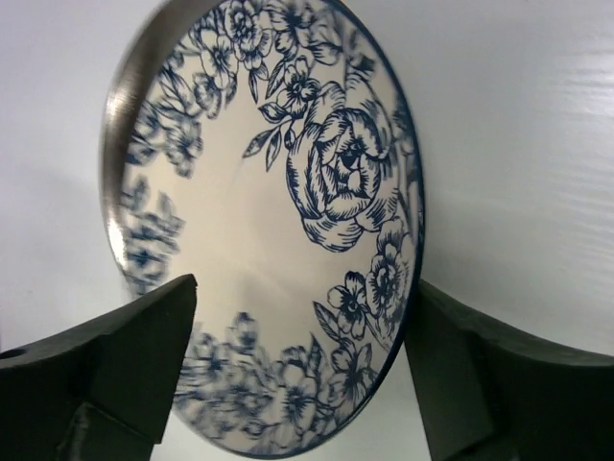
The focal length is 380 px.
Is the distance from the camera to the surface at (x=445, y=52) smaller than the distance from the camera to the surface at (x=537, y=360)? Nope
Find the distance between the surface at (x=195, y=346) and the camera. 21.9 centimeters
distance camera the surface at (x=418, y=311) 12.4 centimeters
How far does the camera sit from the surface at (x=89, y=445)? 7.9 centimeters
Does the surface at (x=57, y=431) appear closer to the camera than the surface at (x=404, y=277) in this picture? Yep
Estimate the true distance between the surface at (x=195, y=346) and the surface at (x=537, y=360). 19.2 centimeters
